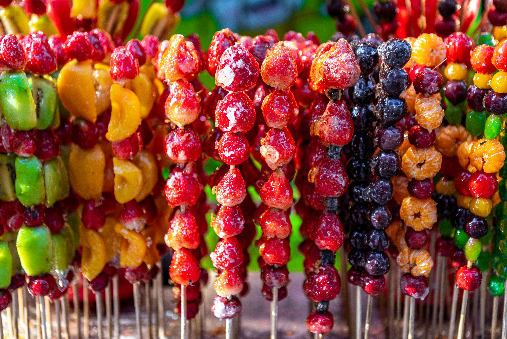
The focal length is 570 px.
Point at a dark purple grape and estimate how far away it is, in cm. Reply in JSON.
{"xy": [366, 56], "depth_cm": 44.8}
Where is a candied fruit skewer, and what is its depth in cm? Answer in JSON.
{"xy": [233, 155], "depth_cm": 44.2}
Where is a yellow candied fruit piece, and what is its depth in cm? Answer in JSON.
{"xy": [87, 171], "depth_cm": 49.4}
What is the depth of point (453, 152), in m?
0.494
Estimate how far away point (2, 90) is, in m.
0.456
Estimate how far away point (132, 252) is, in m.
0.512
